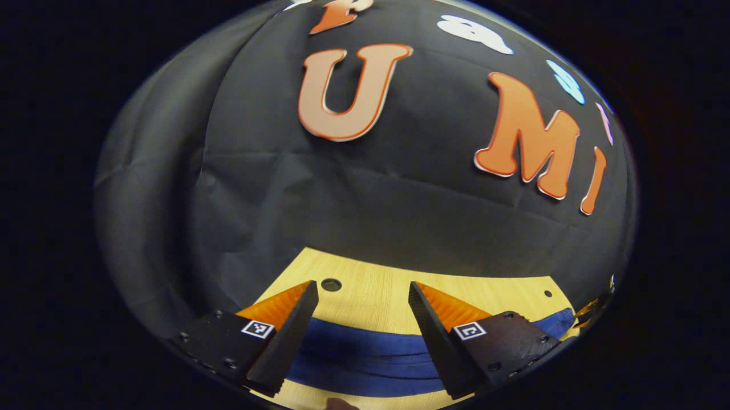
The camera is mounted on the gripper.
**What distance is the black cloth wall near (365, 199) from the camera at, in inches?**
18.8 inches

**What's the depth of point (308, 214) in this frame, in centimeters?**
54.4 centimeters

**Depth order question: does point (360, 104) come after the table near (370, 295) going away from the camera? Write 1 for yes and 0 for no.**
0

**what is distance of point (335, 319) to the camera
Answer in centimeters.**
36.0 centimeters

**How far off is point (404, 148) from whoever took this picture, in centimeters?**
38.3 centimeters

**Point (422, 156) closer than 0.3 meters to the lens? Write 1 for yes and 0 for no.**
0

